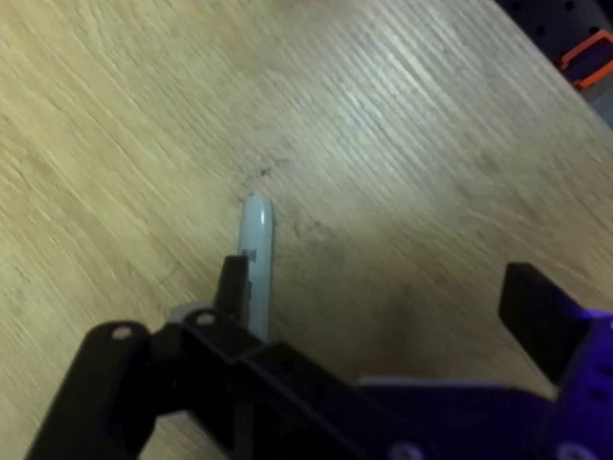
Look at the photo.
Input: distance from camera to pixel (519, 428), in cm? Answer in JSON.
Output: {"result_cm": 8.6}
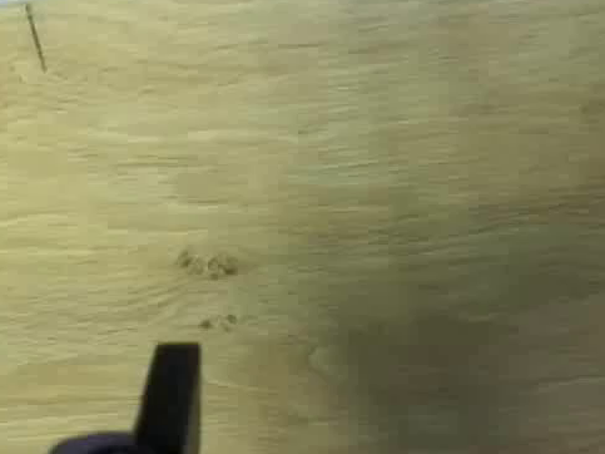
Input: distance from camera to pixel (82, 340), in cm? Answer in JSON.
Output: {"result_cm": 39.8}
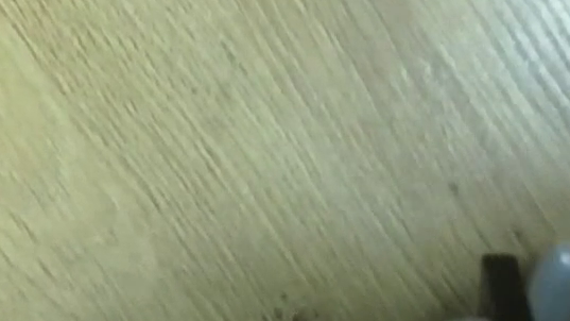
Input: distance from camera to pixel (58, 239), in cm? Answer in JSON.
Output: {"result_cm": 25.4}
